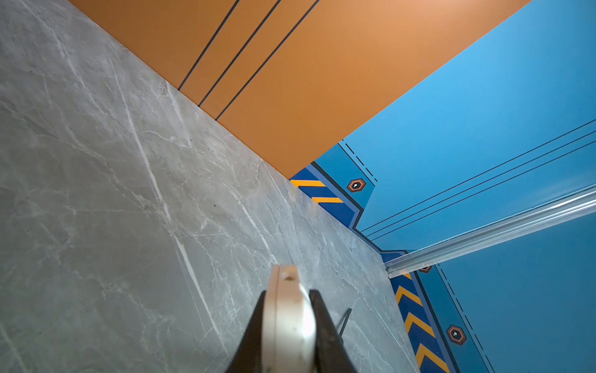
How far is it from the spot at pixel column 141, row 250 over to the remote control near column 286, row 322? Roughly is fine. Going straight from the spot at pixel column 141, row 250 to the remote control near column 286, row 322 covers 20 cm.
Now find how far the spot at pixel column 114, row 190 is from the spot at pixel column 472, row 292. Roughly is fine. The distance separating the spot at pixel column 472, row 292 and the spot at pixel column 114, row 190 is roughly 90 cm.
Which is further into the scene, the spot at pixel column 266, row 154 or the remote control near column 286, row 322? From the camera's viewpoint, the farther of the spot at pixel column 266, row 154 and the remote control near column 286, row 322 is the spot at pixel column 266, row 154.
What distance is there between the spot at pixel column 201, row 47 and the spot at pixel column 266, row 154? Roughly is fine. Between the spot at pixel column 201, row 47 and the spot at pixel column 266, row 154, the distance is 21 cm.
